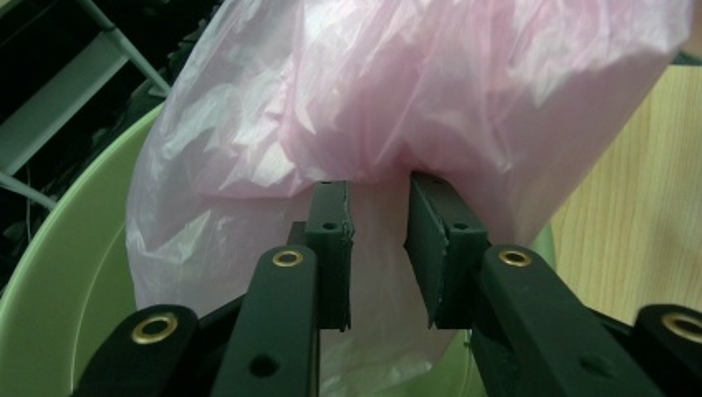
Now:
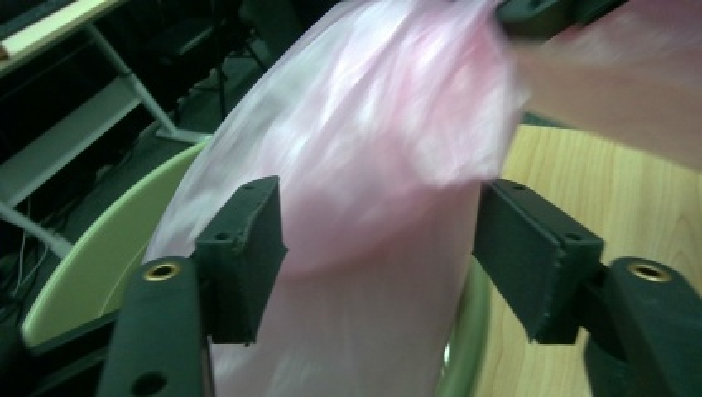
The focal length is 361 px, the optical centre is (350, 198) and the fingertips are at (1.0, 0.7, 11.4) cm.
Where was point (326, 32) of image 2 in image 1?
out of view
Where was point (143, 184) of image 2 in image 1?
[121, 141]
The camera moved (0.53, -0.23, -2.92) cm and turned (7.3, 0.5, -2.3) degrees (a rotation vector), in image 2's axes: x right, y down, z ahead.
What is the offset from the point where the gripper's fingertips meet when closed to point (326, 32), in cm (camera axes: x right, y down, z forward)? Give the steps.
Same point in image 1: out of view, so can't triangulate
Estimated depth ≈ 13.0 cm
Right of the camera = (x - centre x) * depth / focal length = (326 - 350) * 13.0 / 361 = -0.9 cm
Down from the camera = (y - centre y) * depth / focal length = (32 - 198) * 13.0 / 361 = -6.0 cm
From the fingertips = (right, down, depth) - fingertips = (-0.9, -6.0, 13.0) - (1.0, 0.7, 11.4) = (-1.9, -6.7, 1.6) cm
Would the fingertips close on that exact spot? no
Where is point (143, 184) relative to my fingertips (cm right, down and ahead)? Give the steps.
Same point in image 1: (121, 141)
Lens distortion: small
With the camera's turn undone = (121, 141) rotated by (-7.3, -0.5, 2.3) degrees = (121, 178)
Parallax in x = 121 - 143 = -22 px
Pixels from centre = 121 - 350 = -229 px
Depth = (focal length * move right - pixels from centre * move ahead) / parallax = (361 * 0.53 - (-229) * (-2.92)) / (-22) = (191.33 - 668.68) / (-22) = -477.35 / (-22) = 21.7 cm
Right of the camera ≈ -12.6 cm
Down from the camera ≈ -0.9 cm
From the fingertips = (right, down, depth) - fingertips = (-12.6, -0.9, 21.7) - (1.0, 0.7, 11.4) = (-13.6, -1.6, 10.3) cm
Would the fingertips close on that exact spot? no
